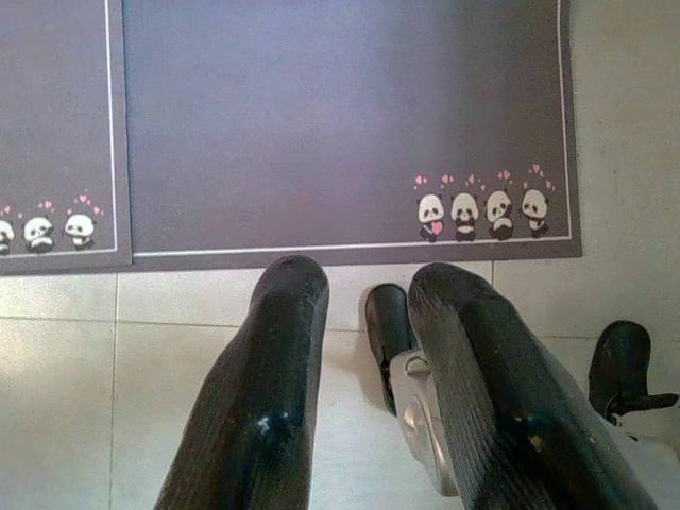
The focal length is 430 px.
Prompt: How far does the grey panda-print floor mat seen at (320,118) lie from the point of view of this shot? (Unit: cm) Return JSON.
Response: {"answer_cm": 64.5}

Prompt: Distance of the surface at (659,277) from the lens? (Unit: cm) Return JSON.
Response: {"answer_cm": 62.7}

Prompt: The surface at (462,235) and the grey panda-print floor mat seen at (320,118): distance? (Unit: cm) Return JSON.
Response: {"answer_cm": 27.3}

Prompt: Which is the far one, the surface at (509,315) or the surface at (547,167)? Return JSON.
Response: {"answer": "surface at (547,167)"}

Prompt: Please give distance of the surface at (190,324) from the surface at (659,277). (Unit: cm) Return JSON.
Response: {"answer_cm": 70.2}

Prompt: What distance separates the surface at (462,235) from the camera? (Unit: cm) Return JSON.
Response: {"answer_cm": 63.4}

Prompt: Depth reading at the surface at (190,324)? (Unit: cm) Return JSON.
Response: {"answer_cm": 66.6}

